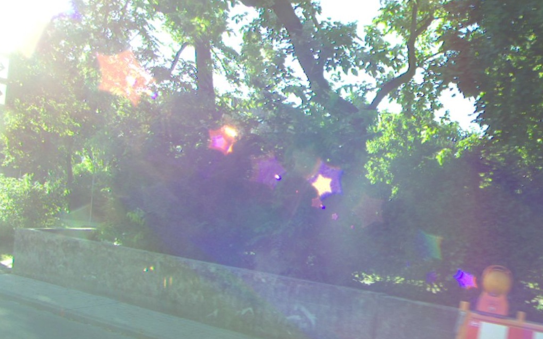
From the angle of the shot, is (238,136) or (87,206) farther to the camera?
(87,206)

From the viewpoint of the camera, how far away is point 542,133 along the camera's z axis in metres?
6.58

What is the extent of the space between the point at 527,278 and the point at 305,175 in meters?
3.90

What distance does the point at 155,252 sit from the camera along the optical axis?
9195 millimetres

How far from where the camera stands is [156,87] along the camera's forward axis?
17.3 m

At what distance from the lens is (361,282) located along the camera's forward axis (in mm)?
9076

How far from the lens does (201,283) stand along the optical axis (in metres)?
7.26

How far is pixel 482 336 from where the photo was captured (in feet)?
11.9

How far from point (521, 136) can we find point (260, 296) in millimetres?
4019

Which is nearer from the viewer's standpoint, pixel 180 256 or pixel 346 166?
pixel 180 256

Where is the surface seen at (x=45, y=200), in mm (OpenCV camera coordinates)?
(-5819, 860, 15250)

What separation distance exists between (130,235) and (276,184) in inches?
122

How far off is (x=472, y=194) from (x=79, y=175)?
1452 inches

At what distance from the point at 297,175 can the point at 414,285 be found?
101 inches

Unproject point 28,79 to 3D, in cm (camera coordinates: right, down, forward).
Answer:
(-611, -213, 1542)

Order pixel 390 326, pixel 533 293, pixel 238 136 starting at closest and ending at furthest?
pixel 390 326
pixel 533 293
pixel 238 136

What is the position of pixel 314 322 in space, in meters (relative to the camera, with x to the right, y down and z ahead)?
(0.49, 1.72, 6.06)

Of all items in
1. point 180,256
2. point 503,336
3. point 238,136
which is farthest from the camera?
point 238,136

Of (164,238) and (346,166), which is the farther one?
(346,166)

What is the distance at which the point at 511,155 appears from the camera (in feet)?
20.2

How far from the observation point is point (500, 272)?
6.11 metres

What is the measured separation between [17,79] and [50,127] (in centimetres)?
152

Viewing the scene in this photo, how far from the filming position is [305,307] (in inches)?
242
